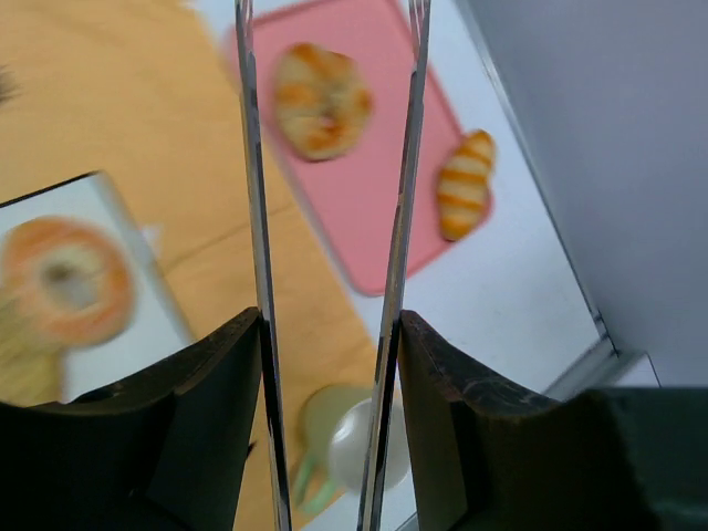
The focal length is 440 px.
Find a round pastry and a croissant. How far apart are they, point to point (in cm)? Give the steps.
Round pastry: at (322, 100), depth ≈ 41.9 cm
Croissant: at (465, 185), depth ≈ 48.3 cm
Gap across the image ≈ 17.1 cm
Depth gap = 48.3 - 41.9 = 6.4 cm
Total distance = √(gap across the image² + depth gap²) = √(17.1² + 6.4²) = 18.3 cm
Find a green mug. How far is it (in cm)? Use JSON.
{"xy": [343, 443], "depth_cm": 34.2}
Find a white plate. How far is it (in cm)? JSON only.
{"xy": [133, 332], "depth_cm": 36.5}
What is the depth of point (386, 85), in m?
0.493
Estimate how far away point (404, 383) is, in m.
0.127
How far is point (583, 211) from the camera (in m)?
0.629
